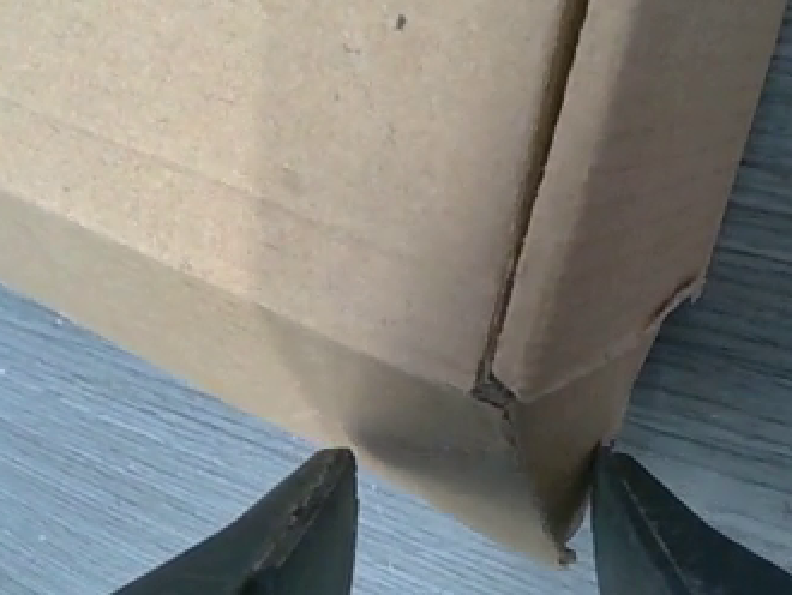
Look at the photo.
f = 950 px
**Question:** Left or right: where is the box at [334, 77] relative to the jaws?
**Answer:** left

